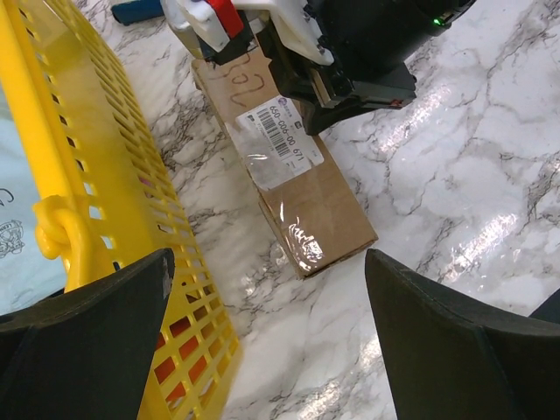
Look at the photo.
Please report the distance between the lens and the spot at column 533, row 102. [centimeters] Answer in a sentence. The range from the camera to the spot at column 533, row 102 is 35.3 centimeters.
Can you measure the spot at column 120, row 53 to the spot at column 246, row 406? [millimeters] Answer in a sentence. The spot at column 120, row 53 and the spot at column 246, row 406 sit about 443 millimeters from each other.
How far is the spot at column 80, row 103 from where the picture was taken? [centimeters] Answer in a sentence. Looking through the camera, the spot at column 80, row 103 is about 23.7 centimeters away.
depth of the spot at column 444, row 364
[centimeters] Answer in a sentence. The spot at column 444, row 364 appears at a camera distance of 7.7 centimeters.
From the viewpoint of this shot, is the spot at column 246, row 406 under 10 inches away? no
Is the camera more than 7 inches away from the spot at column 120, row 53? yes
